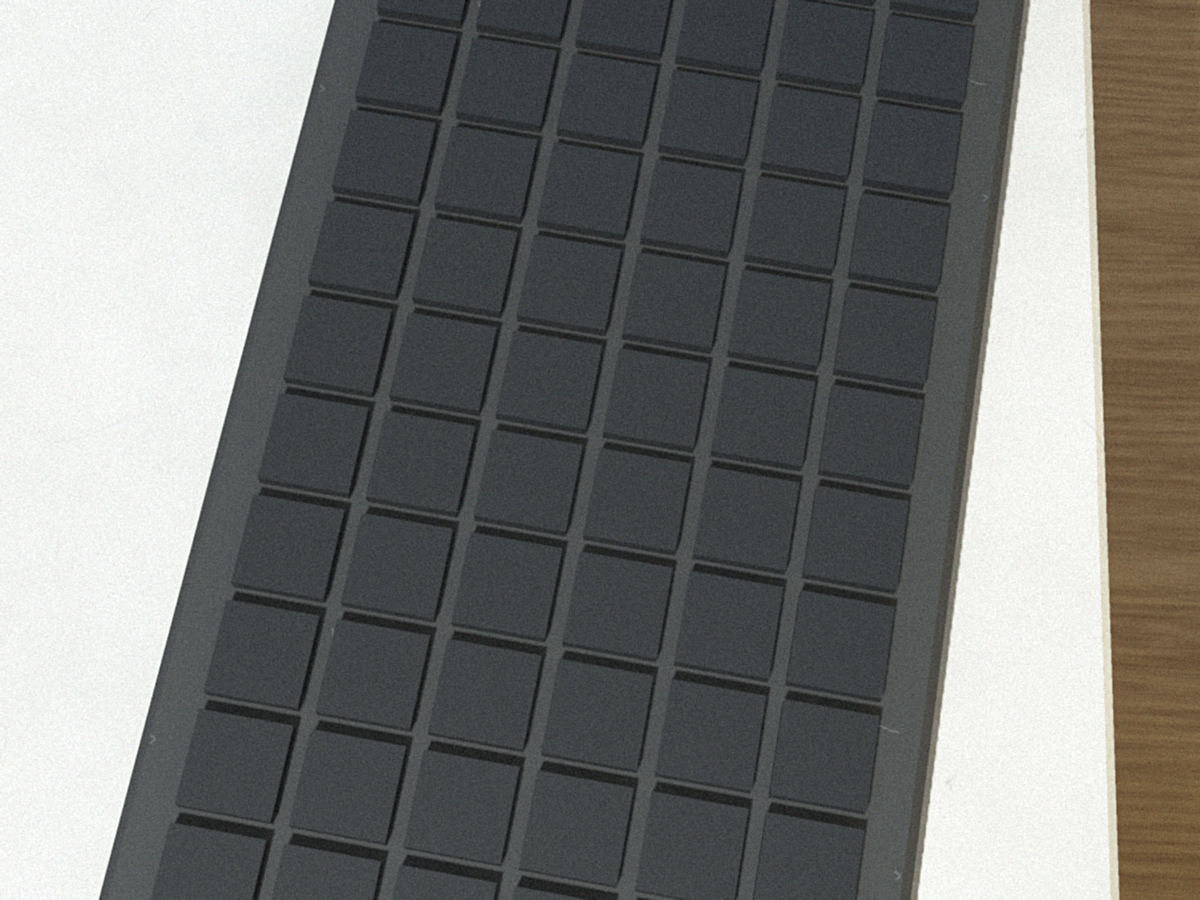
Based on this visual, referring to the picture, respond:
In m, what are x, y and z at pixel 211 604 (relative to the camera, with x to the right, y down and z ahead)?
(-0.066, 0.026, 0.336)

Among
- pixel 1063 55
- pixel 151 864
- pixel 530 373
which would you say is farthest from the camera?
pixel 1063 55

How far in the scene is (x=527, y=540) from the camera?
34.0 cm

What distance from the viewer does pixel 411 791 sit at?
0.33m

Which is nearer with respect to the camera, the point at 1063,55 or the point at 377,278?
the point at 377,278

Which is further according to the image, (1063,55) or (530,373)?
(1063,55)

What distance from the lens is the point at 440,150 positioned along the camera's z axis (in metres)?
0.36

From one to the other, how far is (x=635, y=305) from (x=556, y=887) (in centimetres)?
10.2

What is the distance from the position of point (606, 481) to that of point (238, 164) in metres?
0.10

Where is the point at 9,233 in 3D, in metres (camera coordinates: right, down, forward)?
(-0.112, -0.041, 0.374)

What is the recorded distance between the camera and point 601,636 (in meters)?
0.33

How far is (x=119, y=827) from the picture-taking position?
32.4 centimetres

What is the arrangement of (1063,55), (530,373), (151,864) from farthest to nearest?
(1063,55), (530,373), (151,864)

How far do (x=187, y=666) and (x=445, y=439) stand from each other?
58 mm

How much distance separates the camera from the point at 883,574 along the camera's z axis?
33.5 centimetres

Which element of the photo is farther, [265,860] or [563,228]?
[563,228]

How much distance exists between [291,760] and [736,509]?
0.09 m

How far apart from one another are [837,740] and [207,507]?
0.12m

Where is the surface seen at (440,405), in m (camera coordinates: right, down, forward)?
(-0.028, -0.008, 0.346)

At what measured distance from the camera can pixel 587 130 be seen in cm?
36.3

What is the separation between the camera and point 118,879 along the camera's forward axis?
1.050ft

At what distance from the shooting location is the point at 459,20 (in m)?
0.37

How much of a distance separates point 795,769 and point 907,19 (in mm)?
144
